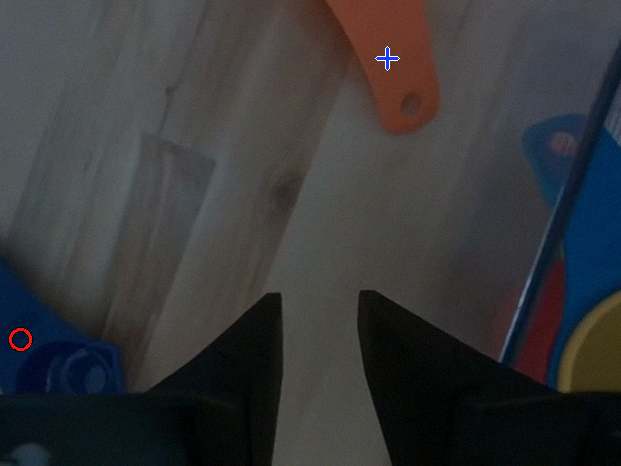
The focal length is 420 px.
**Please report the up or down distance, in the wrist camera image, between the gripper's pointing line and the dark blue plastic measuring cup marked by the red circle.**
5 centimetres down

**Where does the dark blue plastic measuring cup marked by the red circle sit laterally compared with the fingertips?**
13 centimetres left

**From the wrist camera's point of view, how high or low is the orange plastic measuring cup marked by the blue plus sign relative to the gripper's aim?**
7 centimetres up

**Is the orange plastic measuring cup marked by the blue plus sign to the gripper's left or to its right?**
right

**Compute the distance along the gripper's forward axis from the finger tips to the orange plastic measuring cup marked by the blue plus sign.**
11 centimetres

